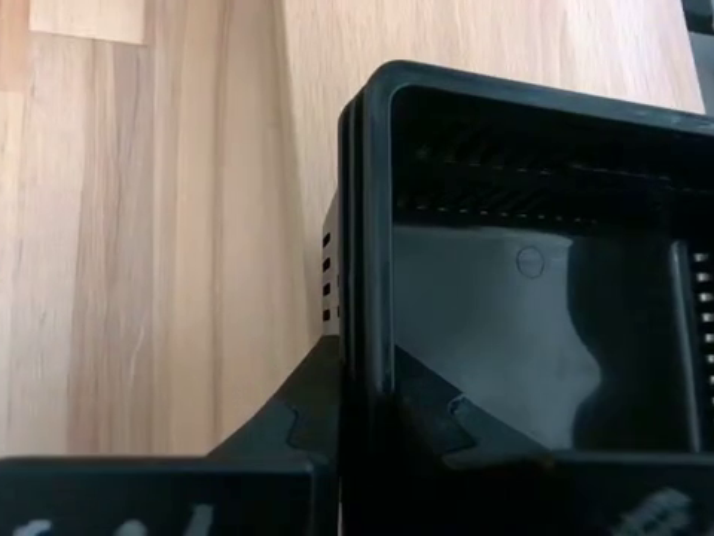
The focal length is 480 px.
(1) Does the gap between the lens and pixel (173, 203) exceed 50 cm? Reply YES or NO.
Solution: NO.
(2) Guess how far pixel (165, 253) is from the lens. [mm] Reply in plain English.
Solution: From the viewpoint of this photo, pixel (165, 253) is 183 mm away.
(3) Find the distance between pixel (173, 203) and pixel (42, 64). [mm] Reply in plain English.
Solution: The actual distance between pixel (173, 203) and pixel (42, 64) is close to 73 mm.
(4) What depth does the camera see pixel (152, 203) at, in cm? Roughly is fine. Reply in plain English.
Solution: The range from the camera to pixel (152, 203) is 18 cm.
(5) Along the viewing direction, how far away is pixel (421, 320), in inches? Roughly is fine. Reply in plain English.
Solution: Along the camera's viewing axis, pixel (421, 320) is 6 in out.
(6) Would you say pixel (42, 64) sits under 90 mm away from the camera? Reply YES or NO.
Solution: NO.
